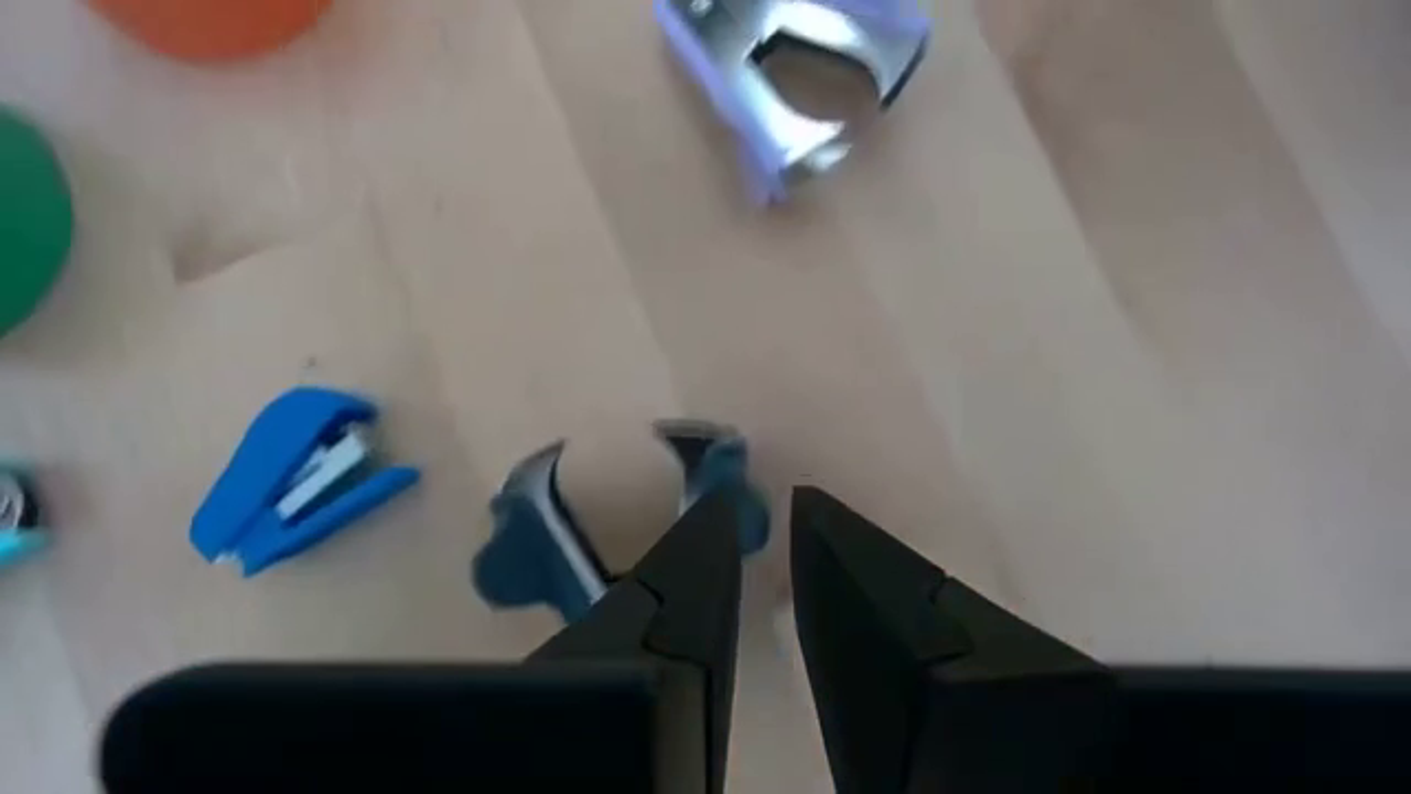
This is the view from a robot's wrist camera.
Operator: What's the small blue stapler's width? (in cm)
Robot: approximately 2.5 centimeters
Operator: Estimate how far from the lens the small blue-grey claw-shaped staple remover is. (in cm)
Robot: approximately 14.9 centimeters
